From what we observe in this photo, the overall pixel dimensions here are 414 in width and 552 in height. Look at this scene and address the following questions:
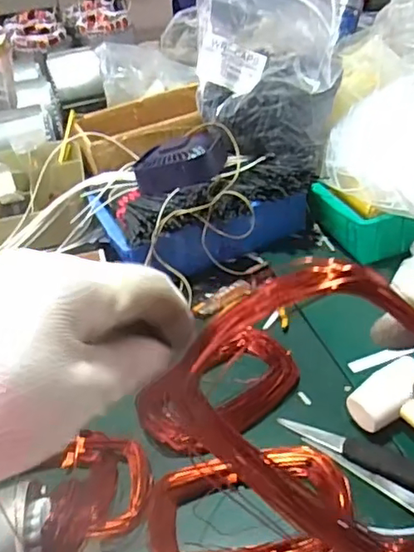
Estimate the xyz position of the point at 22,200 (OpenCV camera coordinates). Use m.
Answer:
(-0.291, -0.119, 0.882)

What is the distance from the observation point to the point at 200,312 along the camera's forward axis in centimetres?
73.8

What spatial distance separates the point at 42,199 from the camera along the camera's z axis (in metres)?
0.909

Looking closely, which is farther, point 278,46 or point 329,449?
point 278,46

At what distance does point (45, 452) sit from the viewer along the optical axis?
0.681ft

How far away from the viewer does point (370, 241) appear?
0.755 m

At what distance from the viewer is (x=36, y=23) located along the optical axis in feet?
4.952

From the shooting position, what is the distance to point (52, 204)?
0.886 meters

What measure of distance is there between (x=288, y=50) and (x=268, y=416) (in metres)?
0.529

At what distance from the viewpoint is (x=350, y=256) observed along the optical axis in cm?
79.7

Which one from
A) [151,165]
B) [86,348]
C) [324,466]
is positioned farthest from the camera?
[151,165]

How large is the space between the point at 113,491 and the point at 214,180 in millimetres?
439

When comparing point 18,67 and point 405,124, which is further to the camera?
point 18,67

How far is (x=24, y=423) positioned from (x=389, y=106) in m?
0.765

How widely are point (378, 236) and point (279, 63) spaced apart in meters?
0.289

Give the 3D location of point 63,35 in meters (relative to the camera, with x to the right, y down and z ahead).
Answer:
(-0.379, -0.637, 1.461)

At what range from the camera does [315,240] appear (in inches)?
33.75

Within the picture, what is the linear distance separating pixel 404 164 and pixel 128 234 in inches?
16.55

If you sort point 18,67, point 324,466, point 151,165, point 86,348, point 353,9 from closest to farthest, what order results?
point 86,348
point 324,466
point 151,165
point 353,9
point 18,67

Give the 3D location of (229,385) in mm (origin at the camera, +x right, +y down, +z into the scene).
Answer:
(24, 119, 614)

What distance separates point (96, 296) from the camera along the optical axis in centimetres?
21.8

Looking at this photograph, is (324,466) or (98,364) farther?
(324,466)

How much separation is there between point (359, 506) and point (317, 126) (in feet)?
1.728
